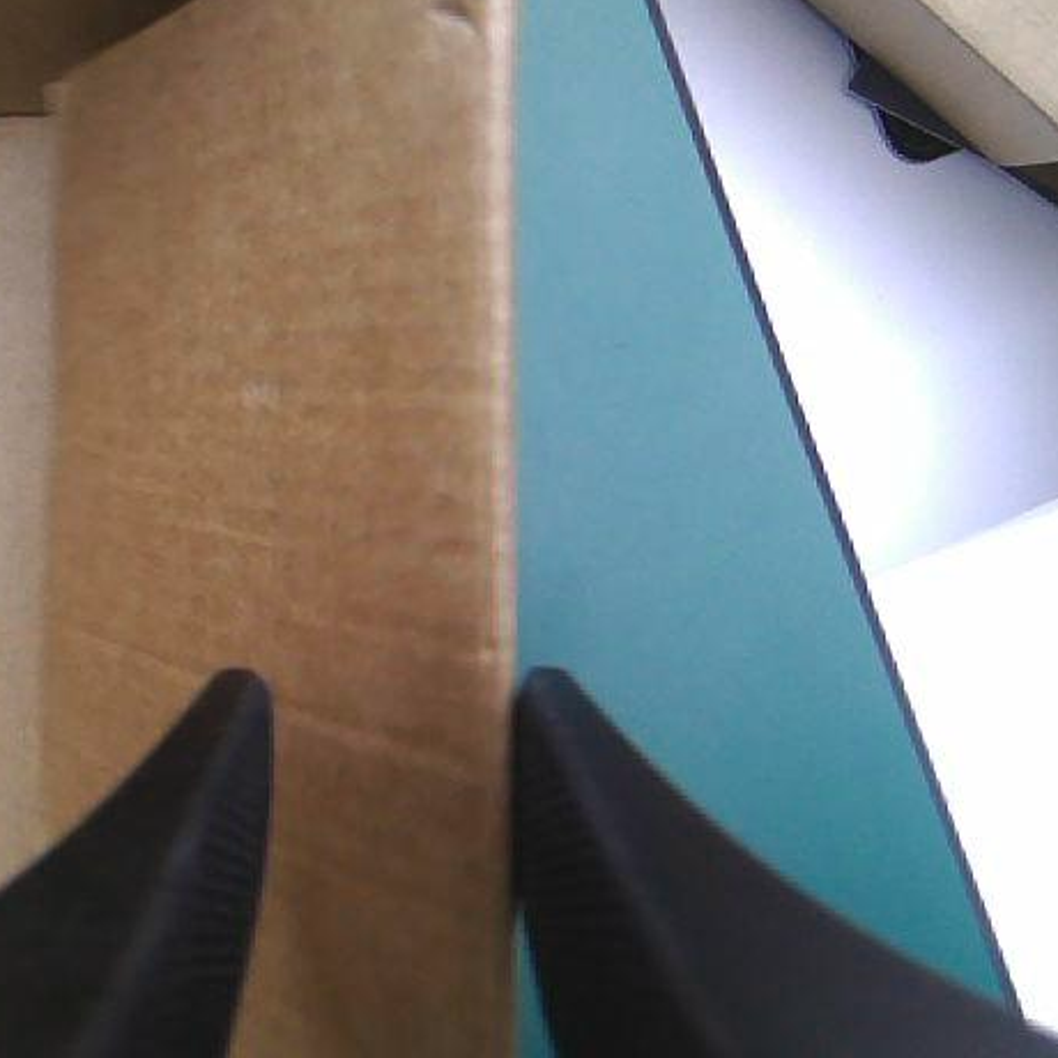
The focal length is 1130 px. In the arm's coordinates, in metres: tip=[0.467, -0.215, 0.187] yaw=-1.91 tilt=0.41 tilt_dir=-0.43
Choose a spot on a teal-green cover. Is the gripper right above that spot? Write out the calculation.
Teal-green cover: at (684, 562)
Where the gripper would land: (340, 581)
Offset right in the picture: about 0.065 m
Offset up in the picture: about 0.017 m
Picture right, in the arm's axes = (cos(yaw), sin(yaw)) = (cos(-1.91), sin(-1.91)) = (-0.333, -0.943)
Picture up, in the arm's axes = (-sin(yaw), cos(yaw)) = (0.943, -0.333)
Move = offset right * picture right + offset up * picture up = 0.065 * (-0.333, -0.943) + 0.017 * (0.943, -0.333) = (-0.006, -0.067) m
New position = tip + move = (0.467, -0.215) + (-0.006, -0.067) = (0.461, -0.282) m
Length of the move = sqrt((-0.006)^2 + (-0.067)^2) = 0.067 m
Lined up (within 0.02 m)? 0.067 >= 0.02, so no
